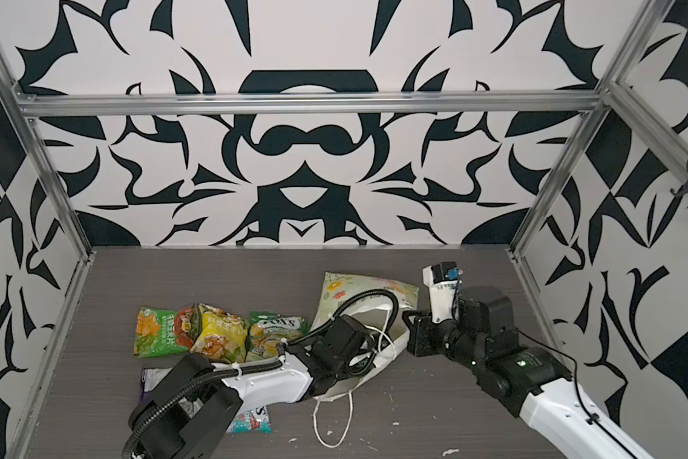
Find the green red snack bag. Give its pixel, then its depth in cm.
(159, 332), 102.1 cm
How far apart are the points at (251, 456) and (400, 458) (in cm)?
28.6
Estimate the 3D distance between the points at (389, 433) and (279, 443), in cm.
21.9
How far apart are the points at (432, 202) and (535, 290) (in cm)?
35.9
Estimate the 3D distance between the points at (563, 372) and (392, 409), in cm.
43.6
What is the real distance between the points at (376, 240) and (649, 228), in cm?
59.8
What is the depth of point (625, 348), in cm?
89.6
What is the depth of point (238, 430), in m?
0.89
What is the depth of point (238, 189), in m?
1.14
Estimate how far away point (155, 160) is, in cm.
107.6
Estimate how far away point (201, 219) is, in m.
1.21
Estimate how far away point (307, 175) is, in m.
1.11
